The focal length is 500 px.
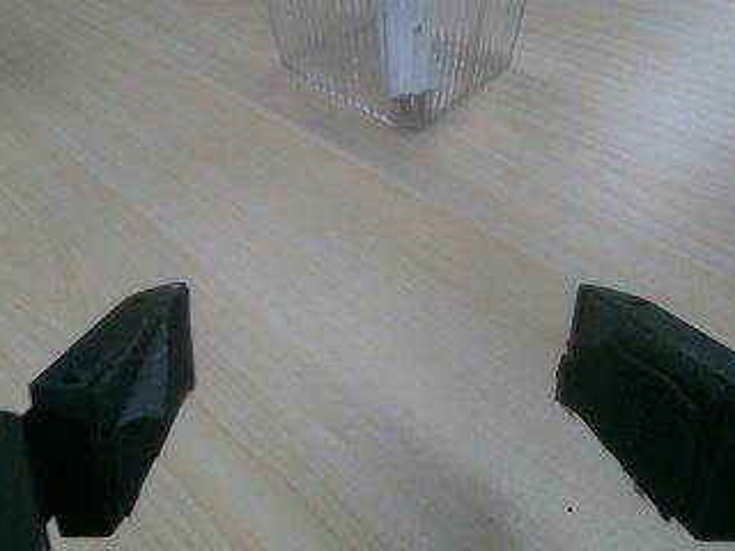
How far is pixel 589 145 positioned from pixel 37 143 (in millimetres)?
268

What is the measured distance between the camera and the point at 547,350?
16.7 centimetres

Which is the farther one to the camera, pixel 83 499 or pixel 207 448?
pixel 207 448

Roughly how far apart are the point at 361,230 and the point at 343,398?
71 millimetres

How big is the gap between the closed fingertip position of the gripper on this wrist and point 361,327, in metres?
0.06

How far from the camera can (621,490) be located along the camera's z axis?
142 millimetres

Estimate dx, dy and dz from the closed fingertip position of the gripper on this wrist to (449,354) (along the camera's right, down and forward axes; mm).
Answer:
(26, 20, 55)

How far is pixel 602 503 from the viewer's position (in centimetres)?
14.0

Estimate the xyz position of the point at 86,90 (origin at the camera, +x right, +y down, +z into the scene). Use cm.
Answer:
(-16.0, -10.5, 27.1)

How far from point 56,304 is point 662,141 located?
0.854 ft

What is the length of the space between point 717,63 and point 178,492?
0.991 feet

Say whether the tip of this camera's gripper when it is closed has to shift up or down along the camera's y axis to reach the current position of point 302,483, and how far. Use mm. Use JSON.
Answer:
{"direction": "down", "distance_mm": 54}

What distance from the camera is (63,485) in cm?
6.4

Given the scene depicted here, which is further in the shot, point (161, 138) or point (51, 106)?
point (51, 106)

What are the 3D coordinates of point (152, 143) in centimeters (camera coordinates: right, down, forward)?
(-10.7, -6.6, 24.0)

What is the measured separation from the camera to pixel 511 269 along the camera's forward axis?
0.19m

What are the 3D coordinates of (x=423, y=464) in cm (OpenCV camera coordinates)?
(1.6, 5.5, 14.7)

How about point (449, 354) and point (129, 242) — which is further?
point (129, 242)

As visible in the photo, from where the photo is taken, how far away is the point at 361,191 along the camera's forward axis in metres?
0.21

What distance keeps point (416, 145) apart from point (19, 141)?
0.21 m

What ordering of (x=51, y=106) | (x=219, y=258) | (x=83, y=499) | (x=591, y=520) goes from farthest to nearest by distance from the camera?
(x=51, y=106), (x=219, y=258), (x=591, y=520), (x=83, y=499)

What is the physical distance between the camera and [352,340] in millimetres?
172

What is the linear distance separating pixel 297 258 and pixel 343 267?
1.9cm

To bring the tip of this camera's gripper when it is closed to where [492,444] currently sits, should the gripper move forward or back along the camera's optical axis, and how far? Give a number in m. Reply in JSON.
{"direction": "forward", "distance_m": 0.037}

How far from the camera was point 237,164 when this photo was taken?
0.23 meters

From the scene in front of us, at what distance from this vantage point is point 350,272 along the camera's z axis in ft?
0.62

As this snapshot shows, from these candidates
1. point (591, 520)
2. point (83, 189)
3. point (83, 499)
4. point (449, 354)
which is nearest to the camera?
point (83, 499)
